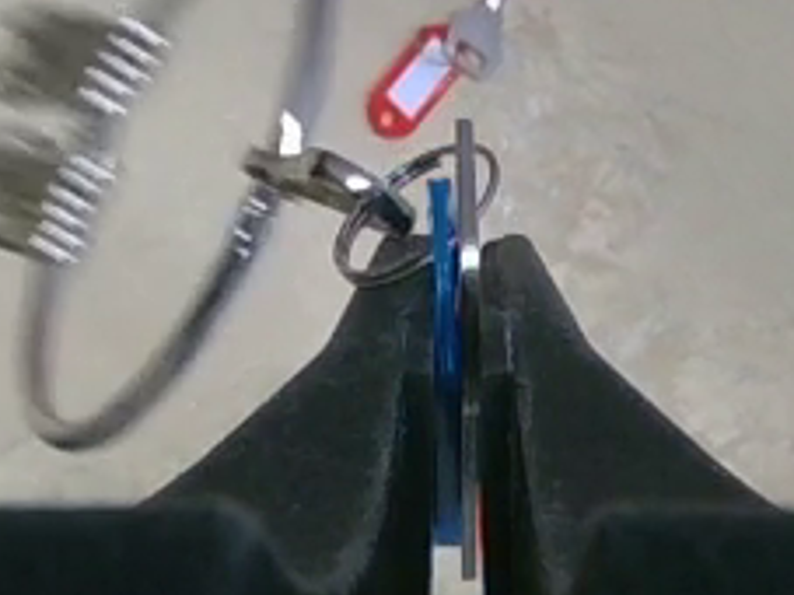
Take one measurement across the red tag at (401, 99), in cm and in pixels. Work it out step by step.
Physical size ≈ 4.2 cm
Edge pixels: (376, 131), (446, 45)
Size in the image = √((446 - 376)² + (131 - 45)²) = 111 px
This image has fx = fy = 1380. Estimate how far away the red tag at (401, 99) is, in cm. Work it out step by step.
Depth = focal length × physical size / size in the image = 1380 × 4.2 / 111 = 52.2 cm
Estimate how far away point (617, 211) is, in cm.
55.5
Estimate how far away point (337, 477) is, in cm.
8.2
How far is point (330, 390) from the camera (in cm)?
9.8
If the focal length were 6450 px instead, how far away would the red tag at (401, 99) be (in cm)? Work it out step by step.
Depth = focal length × physical size / size in the image = 6450 × 4.2 / 111 = 244.1 cm
